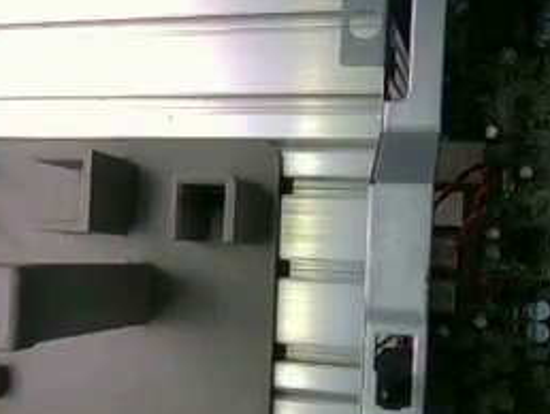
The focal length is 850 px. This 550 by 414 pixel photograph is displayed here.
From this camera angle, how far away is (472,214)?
0.297m

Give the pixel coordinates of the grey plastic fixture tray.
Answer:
(73, 348)

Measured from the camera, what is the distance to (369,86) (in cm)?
32.8

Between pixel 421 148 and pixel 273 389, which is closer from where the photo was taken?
pixel 421 148

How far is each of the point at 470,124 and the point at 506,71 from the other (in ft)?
0.074

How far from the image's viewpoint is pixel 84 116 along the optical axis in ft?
1.177

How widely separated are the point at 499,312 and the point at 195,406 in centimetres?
12.3

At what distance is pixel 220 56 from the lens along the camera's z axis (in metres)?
0.346

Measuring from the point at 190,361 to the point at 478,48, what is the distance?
0.529 ft

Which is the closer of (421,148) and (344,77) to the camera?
(421,148)

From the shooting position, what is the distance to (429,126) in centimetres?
20.6

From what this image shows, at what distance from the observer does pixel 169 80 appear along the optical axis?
0.350 m

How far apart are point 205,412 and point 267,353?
0.116 feet

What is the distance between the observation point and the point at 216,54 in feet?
1.135

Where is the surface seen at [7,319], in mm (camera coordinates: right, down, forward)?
(-78, 32, 239)

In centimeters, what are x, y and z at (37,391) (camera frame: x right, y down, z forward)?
(-10.1, 7.8, 34.8)

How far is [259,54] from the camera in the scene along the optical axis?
0.341 meters
